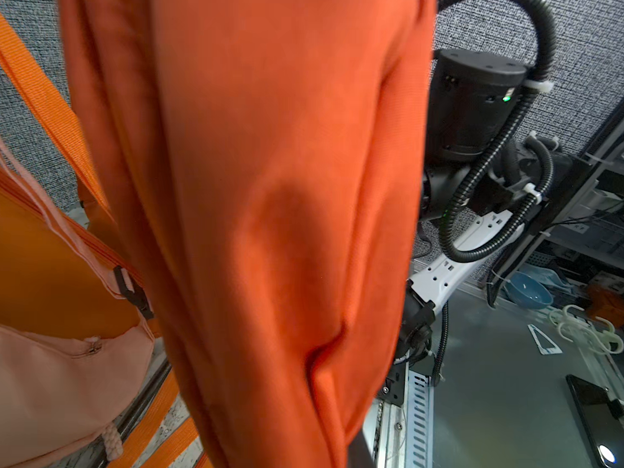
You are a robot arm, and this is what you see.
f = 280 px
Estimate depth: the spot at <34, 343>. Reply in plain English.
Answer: 31.7 centimeters.
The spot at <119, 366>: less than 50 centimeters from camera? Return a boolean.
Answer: True
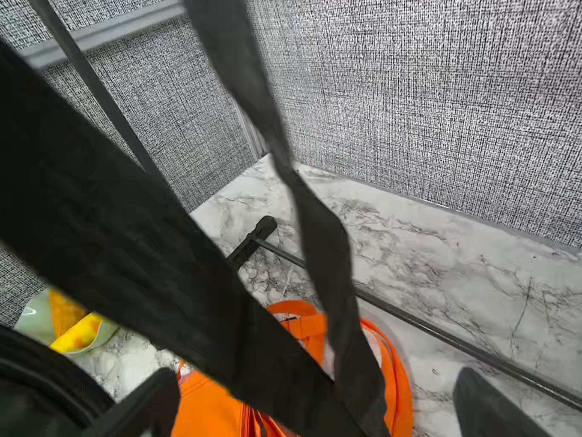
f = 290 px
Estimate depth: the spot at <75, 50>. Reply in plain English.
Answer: 35.7 centimeters.
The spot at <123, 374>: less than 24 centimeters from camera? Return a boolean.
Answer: False
